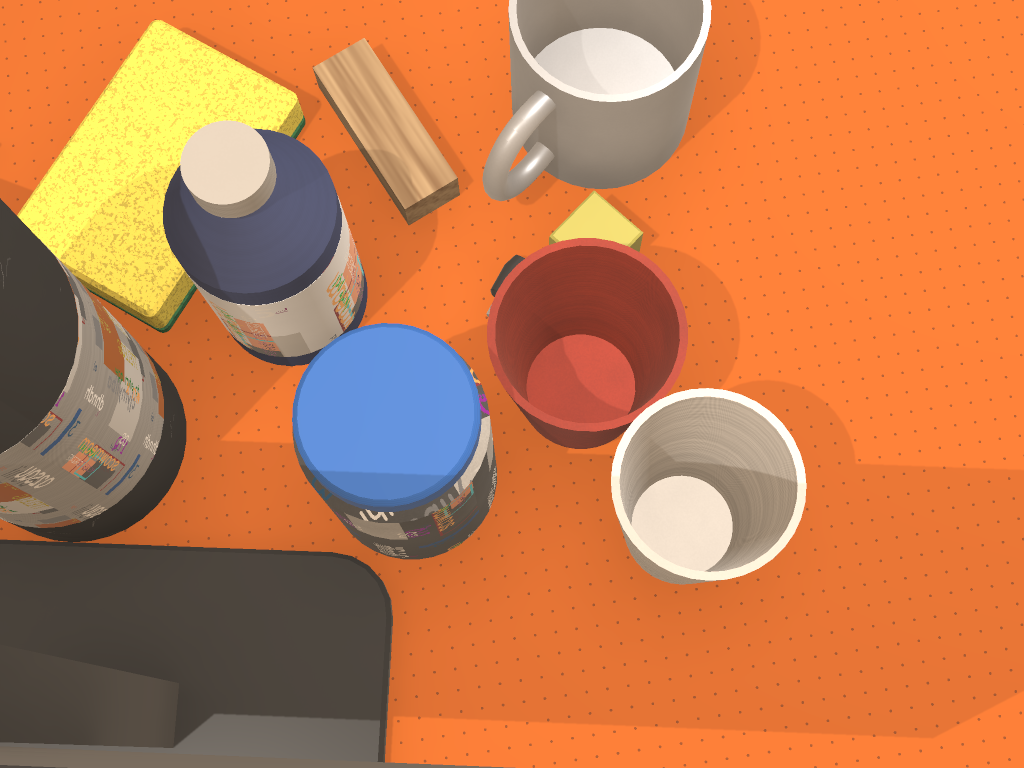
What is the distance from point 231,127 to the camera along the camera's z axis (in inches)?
20.03

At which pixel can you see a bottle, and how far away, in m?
(265, 241), 0.528 m

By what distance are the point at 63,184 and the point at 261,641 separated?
20.8 cm

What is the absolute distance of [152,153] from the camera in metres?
0.64

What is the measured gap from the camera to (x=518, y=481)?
2.062 ft

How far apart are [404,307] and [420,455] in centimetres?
15.3

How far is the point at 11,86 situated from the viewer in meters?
0.68

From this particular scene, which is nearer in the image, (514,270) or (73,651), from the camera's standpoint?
(514,270)

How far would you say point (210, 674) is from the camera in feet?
1.97

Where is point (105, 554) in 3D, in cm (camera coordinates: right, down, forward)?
(-16.4, 6.9, 61.4)

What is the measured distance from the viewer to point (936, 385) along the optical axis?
25.03 inches

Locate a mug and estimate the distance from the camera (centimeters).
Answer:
(597, 64), 66.9 centimeters

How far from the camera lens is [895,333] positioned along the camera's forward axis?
0.64 metres

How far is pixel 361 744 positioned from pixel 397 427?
154 millimetres

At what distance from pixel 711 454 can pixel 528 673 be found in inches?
4.54

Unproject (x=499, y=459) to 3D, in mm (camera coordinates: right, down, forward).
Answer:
(-5, 31, 631)

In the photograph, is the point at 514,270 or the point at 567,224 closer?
the point at 514,270

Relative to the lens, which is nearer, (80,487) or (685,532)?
(80,487)

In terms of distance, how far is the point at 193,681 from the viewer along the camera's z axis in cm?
60.1
